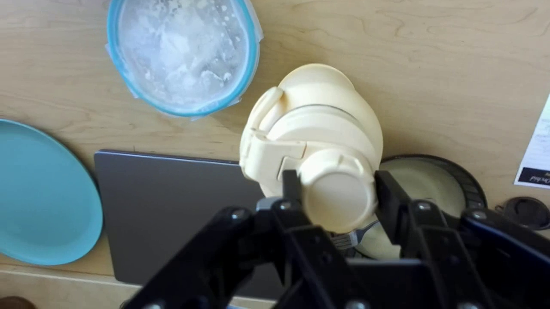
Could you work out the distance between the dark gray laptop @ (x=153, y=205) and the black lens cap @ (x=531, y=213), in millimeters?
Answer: 552 mm.
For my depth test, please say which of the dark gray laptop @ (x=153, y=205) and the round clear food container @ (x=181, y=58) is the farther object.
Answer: The dark gray laptop.
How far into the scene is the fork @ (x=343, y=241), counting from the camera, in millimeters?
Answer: 431 mm.
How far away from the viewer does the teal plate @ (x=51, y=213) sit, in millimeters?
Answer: 521 mm.
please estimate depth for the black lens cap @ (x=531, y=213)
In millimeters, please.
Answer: 446 mm.
